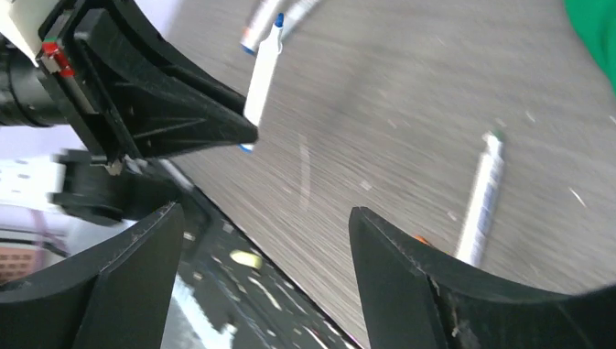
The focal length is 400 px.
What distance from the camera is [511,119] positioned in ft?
0.957

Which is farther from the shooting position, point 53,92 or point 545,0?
point 545,0

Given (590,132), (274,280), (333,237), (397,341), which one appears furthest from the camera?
(274,280)

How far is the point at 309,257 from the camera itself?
1.231 feet

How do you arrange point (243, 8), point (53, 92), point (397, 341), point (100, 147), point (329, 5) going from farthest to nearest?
point (243, 8) > point (329, 5) > point (100, 147) > point (53, 92) > point (397, 341)

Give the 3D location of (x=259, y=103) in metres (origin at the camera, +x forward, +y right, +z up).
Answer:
(0.242, -0.030, 0.043)

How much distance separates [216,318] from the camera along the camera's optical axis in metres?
0.431

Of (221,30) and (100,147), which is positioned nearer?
(100,147)

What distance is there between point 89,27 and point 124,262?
148mm

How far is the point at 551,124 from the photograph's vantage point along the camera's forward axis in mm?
276

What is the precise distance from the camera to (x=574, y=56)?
275 mm

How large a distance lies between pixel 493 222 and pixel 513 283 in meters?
0.221

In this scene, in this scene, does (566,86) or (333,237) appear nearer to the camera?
(566,86)

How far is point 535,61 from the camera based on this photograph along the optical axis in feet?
0.949

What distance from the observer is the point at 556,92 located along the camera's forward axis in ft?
0.910

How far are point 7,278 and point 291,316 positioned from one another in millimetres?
760

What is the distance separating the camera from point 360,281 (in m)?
0.139

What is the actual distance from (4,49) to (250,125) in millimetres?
150

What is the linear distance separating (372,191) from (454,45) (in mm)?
137

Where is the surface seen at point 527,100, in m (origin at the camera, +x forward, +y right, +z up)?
(0.288, 0.152, 0.052)

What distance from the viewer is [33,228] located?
0.746 m

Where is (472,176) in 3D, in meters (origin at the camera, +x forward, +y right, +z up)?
(0.300, 0.119, -0.001)

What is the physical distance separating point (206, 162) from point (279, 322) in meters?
0.232
